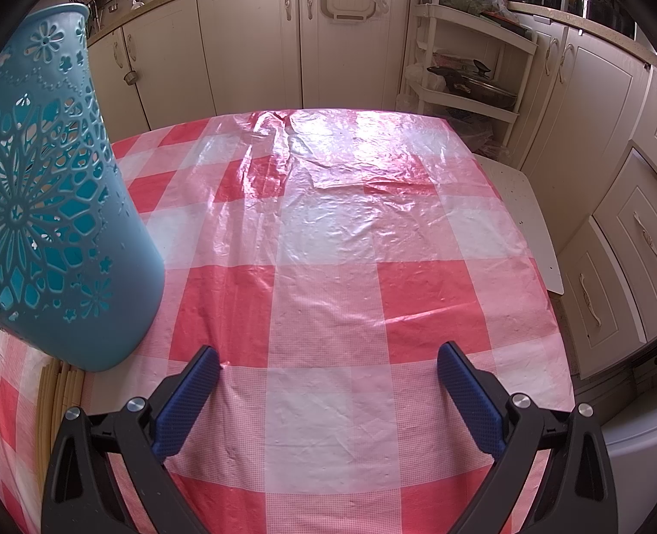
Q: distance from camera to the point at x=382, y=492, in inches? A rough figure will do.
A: Approx. 3 inches.
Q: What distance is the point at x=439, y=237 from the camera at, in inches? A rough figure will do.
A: Approx. 6 inches.
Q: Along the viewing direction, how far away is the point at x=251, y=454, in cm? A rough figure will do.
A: Approx. 9 centimetres.
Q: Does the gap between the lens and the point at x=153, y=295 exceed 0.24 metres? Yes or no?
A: No.
